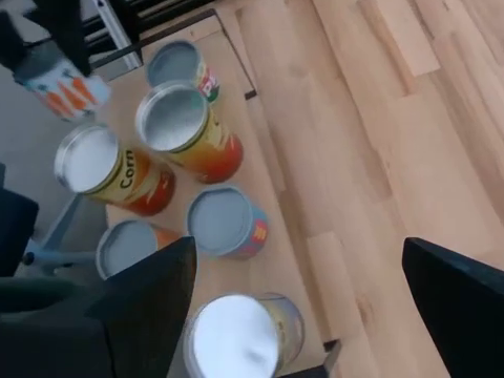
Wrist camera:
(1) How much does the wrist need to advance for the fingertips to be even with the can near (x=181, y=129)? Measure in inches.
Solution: 7.6 inches
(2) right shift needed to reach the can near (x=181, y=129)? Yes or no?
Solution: No
